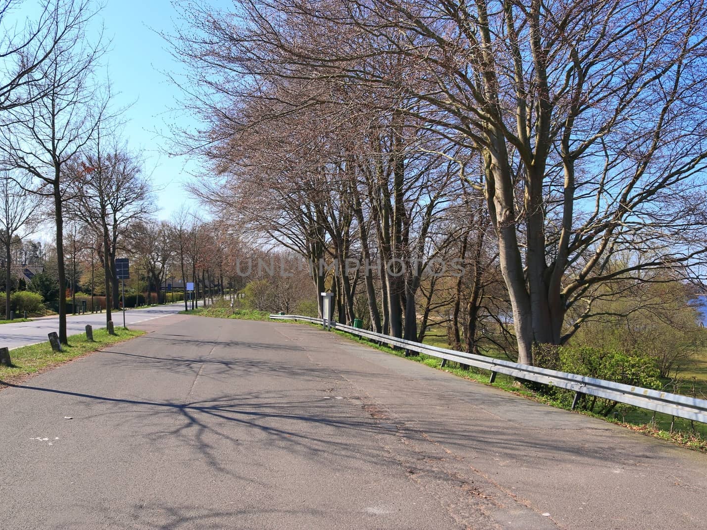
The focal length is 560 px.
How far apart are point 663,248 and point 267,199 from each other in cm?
1561

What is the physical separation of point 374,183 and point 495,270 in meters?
7.17

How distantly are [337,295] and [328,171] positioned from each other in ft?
61.5

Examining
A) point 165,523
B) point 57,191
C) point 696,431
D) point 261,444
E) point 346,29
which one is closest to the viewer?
point 165,523

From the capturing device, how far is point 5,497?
4469mm

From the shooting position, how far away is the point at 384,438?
6.56m

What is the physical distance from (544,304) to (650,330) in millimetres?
15667

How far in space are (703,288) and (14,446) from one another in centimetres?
1270

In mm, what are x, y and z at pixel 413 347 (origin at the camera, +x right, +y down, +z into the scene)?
(1913, 2640, 17783)

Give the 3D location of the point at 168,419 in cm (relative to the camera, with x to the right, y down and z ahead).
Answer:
(-238, 199, 715)

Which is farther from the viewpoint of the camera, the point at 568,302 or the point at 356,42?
the point at 568,302

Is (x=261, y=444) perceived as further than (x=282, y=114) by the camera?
No

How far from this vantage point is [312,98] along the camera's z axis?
11556 millimetres

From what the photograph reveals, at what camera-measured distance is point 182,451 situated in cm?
582

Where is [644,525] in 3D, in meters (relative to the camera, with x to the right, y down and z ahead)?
(2.18, 1.96, 4.21)

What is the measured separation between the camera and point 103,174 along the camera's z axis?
79.3ft

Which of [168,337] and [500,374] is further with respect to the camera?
[168,337]

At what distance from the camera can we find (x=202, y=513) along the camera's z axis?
4209 millimetres

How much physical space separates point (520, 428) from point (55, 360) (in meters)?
10.7

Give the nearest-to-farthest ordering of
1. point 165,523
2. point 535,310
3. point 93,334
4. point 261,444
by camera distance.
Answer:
point 165,523 < point 261,444 < point 535,310 < point 93,334

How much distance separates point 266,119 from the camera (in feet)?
39.0

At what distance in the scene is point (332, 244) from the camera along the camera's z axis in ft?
113

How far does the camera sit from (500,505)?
4.57 metres
